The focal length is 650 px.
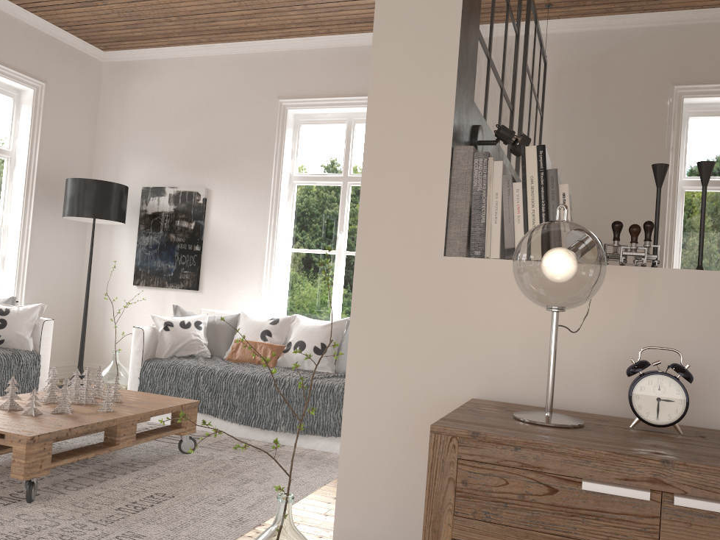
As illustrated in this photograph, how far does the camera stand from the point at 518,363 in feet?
4.94

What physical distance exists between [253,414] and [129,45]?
3775 millimetres

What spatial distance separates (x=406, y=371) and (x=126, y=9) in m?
4.69

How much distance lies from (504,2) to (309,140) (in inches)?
121

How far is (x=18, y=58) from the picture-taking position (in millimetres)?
5403

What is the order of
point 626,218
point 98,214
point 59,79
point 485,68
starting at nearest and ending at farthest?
1. point 485,68
2. point 626,218
3. point 98,214
4. point 59,79

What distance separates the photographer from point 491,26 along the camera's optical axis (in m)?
2.55

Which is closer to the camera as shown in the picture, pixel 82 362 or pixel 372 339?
pixel 372 339

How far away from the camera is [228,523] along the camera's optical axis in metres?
2.66

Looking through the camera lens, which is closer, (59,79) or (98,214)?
(98,214)

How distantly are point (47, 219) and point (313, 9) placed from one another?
2980 mm

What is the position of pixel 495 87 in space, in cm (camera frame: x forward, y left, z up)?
(272, -56, 76)

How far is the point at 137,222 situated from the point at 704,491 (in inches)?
224

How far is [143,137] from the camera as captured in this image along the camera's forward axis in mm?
6062

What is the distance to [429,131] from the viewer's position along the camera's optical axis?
5.30 ft

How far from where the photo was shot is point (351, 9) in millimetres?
4854

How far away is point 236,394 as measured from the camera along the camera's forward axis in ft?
13.8

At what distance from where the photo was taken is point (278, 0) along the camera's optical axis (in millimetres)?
4803

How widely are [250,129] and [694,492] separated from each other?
5.14 metres

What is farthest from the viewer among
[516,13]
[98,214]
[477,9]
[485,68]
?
[98,214]

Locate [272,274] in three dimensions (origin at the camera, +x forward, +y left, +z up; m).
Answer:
(5.53, 0.74, -0.04)

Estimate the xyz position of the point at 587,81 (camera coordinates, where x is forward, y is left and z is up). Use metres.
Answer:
(4.72, -1.65, 1.36)

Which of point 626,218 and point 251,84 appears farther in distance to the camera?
point 251,84
